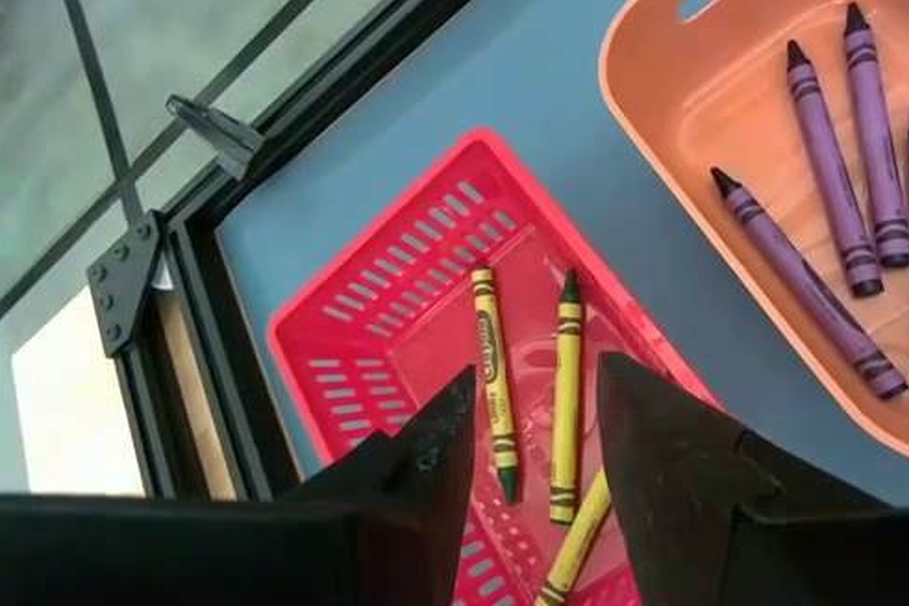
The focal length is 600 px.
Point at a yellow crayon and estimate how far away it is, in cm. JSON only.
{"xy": [484, 275], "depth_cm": 24.7}
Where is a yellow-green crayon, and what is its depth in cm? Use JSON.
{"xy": [565, 419], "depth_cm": 21.9}
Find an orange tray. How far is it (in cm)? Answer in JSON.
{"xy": [693, 71], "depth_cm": 21.4}
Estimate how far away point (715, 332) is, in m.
0.21
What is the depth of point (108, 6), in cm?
205.3
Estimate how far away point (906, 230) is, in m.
0.18
